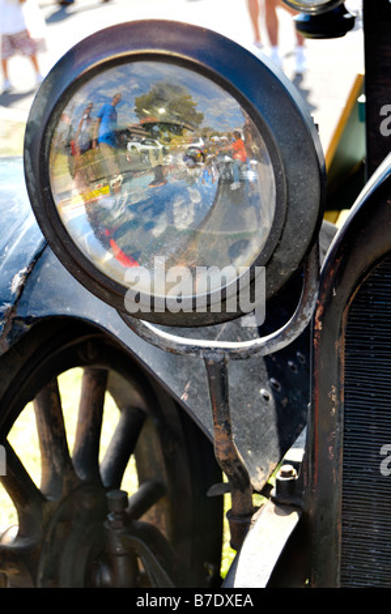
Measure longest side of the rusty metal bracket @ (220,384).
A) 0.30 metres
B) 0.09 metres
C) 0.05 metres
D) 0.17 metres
A

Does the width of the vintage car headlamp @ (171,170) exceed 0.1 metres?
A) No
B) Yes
B

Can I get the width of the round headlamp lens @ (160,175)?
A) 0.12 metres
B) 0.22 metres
B

